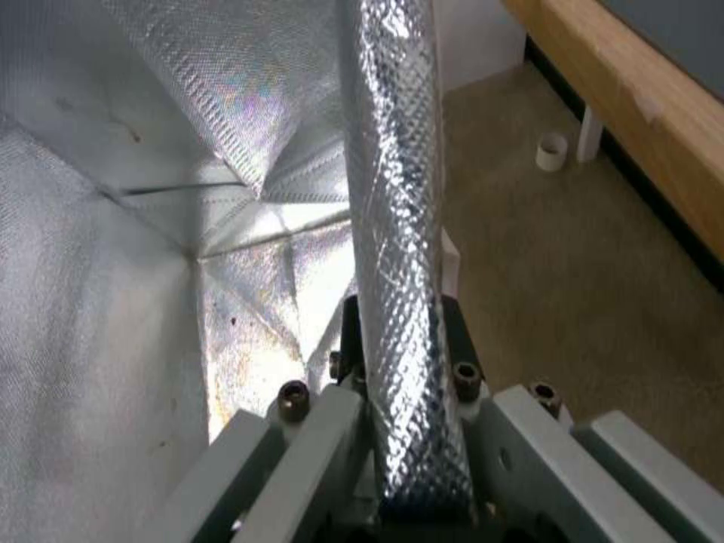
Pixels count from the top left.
Of the surface at 721,127 and the surface at 602,355, the one with the larger depth is the surface at 602,355.
Measured from the camera, the surface at 566,112 is one thousand one hundred eighty-six millimetres away.
A string stretched from the surface at 602,355 to the surface at 497,197 would measure four hundred thirty-four millimetres.
The photo places the surface at 658,235 at a depth of nine hundred twenty-one millimetres.
Checking the surface at 497,197 against the surface at 678,35, the farther from the camera turns out to be the surface at 497,197.
In the real scene, the surface at 678,35 and the surface at 621,91 are separated by forty-two millimetres, point to point.
